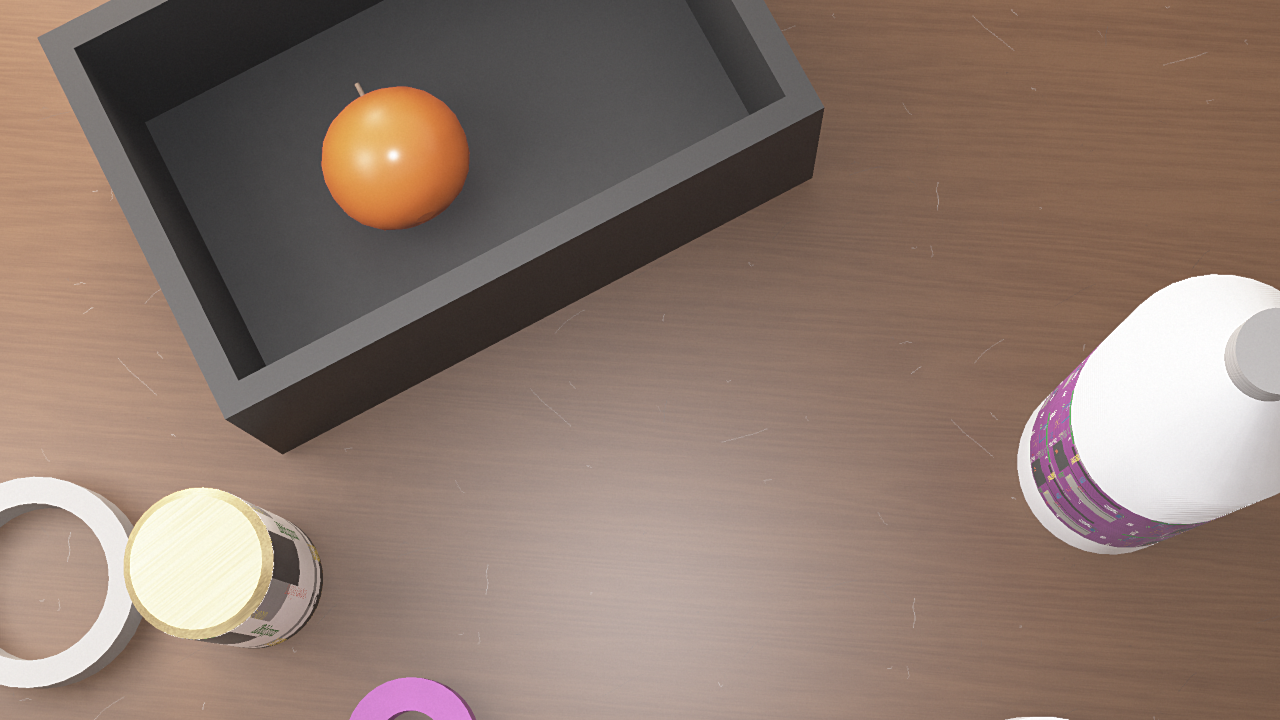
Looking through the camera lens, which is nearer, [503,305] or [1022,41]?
[503,305]

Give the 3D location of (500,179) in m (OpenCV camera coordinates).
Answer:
(-0.071, -0.092, 1.030)

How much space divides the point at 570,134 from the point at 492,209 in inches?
2.18

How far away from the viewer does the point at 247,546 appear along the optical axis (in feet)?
2.90

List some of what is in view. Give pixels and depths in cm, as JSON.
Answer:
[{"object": "bottle", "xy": [1162, 420], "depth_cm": 74.4}]

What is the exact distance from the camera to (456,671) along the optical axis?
99.1 cm

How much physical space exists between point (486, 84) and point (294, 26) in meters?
0.10

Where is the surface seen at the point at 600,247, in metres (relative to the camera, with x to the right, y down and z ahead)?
(-0.018, -0.052, 0.943)

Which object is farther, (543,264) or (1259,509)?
(1259,509)

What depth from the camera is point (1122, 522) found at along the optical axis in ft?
2.85

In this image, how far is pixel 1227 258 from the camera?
1.01 meters

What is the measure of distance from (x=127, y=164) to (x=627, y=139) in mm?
254

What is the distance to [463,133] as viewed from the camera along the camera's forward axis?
3.254 ft

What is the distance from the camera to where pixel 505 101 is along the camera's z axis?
103.7 centimetres

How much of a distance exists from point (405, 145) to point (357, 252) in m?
0.09

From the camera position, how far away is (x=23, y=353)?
1027 millimetres

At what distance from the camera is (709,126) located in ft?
3.38

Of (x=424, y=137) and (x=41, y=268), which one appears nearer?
(x=424, y=137)
